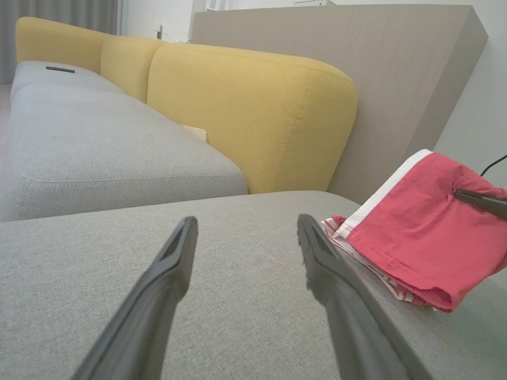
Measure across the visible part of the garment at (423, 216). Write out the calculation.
Physical size ≈ 15.8 cm
Endpoints: (392, 175), (476, 285)
Size in the image = √((476 − 392)² + (285 − 175)²) = 138 px
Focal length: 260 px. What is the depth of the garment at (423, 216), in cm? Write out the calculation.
Distance from the camera = focal length × physical size ÷ size in the image = 260 × 15.8 ÷ 138 = 29.8 cm
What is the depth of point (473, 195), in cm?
30.2
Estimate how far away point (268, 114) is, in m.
0.742
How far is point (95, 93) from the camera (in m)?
1.137
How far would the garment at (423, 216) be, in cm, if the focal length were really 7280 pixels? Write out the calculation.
Distance from the camera = focal length × physical size ÷ size in the image = 7280 × 15.8 ÷ 138 = 833.5 cm
